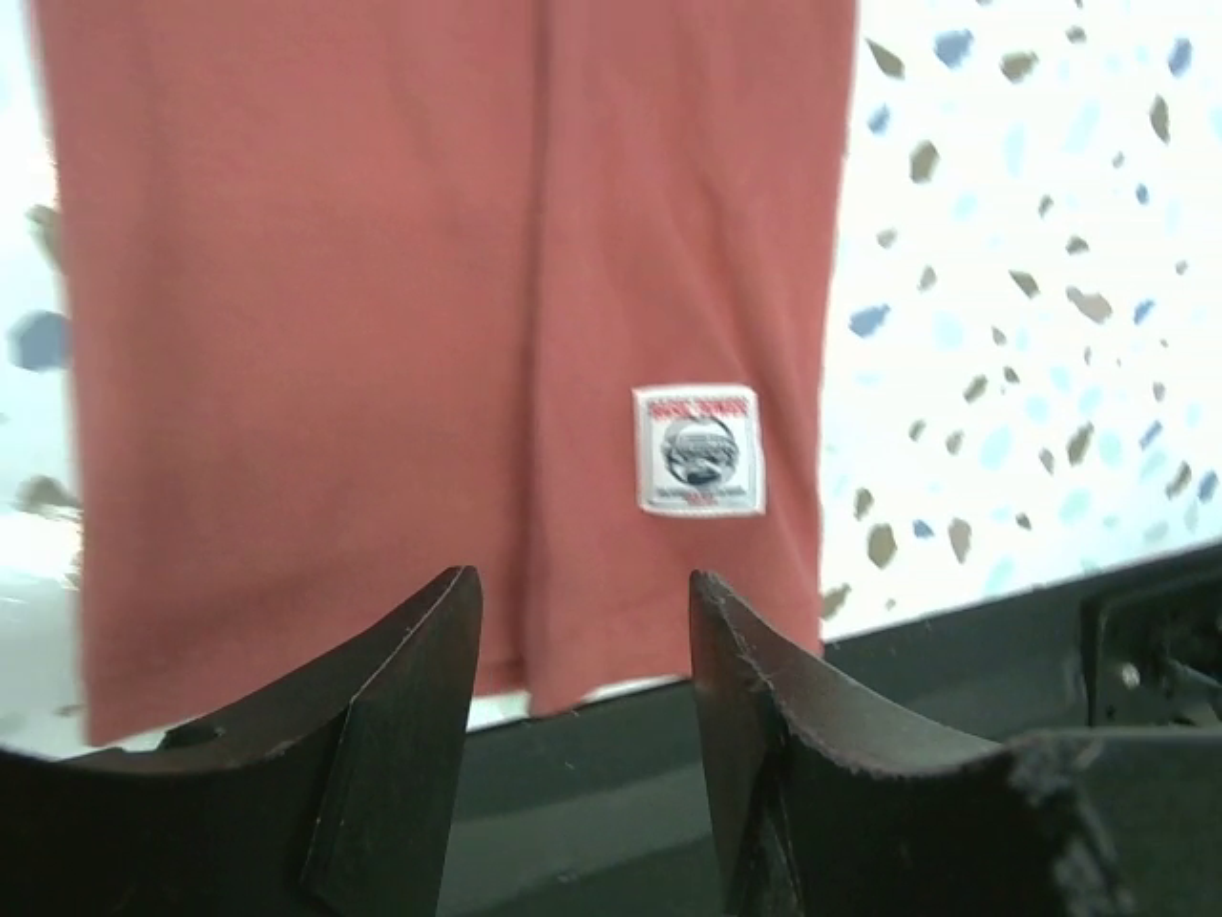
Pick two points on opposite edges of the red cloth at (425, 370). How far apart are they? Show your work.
True span ≈ 22.7 cm
Endpoints: (75, 370), (820, 370)
Apparent span = 820 − 75 = 745 px
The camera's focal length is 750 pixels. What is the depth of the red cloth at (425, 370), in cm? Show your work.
Depth = focal length × true span ÷ apparent span = 750 × 22.7 ÷ 745 = 22.9 cm
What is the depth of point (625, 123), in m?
0.230
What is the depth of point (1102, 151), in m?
0.302
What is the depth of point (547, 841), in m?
0.258
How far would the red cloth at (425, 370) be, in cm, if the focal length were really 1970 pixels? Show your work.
Depth = focal length × true span ÷ apparent span = 1970 × 22.7 ÷ 745 = 60.0 cm
